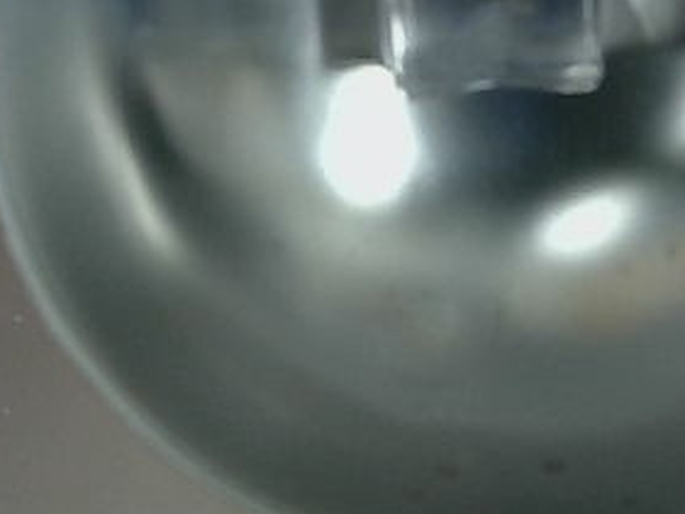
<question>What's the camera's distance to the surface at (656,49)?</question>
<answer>~12.6cm</answer>
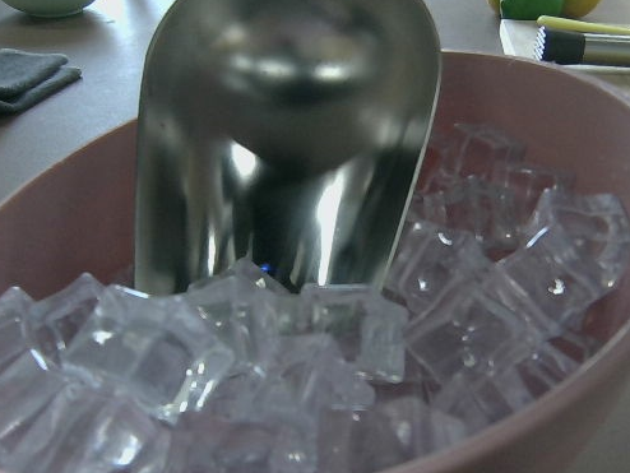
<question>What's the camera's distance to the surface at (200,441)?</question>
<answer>~13.2cm</answer>
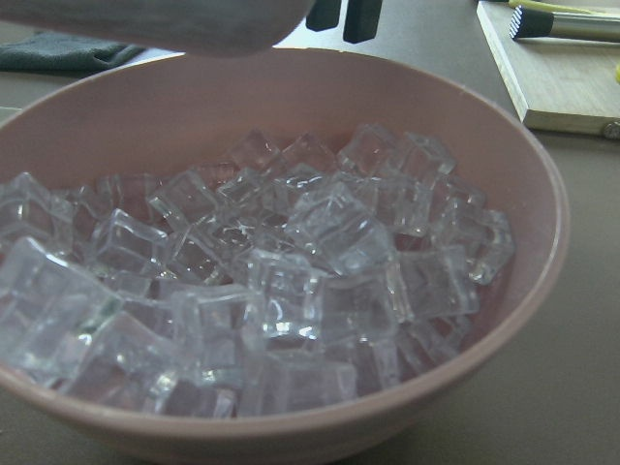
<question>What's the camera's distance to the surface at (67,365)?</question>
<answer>~12.6cm</answer>
